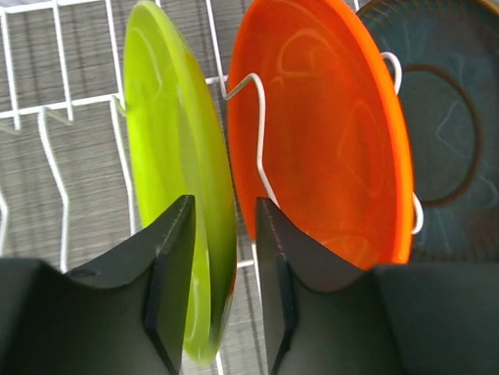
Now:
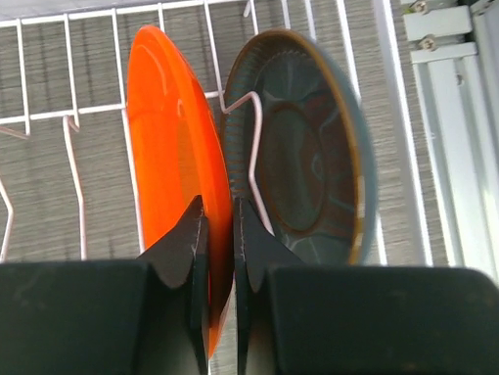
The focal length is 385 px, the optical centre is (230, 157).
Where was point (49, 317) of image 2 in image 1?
on the gripper
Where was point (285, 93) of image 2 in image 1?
[417, 53]
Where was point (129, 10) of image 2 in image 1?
out of view
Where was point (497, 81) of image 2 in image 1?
out of view
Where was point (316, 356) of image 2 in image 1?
on the gripper
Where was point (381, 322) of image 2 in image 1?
on the gripper
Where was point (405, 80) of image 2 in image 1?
out of view
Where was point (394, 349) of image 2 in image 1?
on the gripper
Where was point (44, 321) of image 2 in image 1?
on the gripper
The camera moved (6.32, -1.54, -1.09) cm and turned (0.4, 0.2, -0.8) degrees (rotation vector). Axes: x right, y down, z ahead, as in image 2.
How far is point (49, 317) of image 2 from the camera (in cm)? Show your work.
In image 1: it moves with the camera, so can't triangulate
Depth ≈ 3.1 cm
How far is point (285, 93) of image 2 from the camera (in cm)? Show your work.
In image 1: (417, 53)
Lens distortion: small
Without the rotation = (417, 53) rotated by (-0.4, -0.2, 0.8) degrees = (416, 59)
Parallax in x = 416 - 285 = 131 px
Pixels from centre = 416 - 230 = 186 px
Depth = (focal length × move right - pixels from centre × move ahead) / parallax = (385 × 6.32 - 186 × (-1.09)) / 131 = (2433.2 - (-202.74)) / 131 = 2635.94 / 131 = 20.1 cm
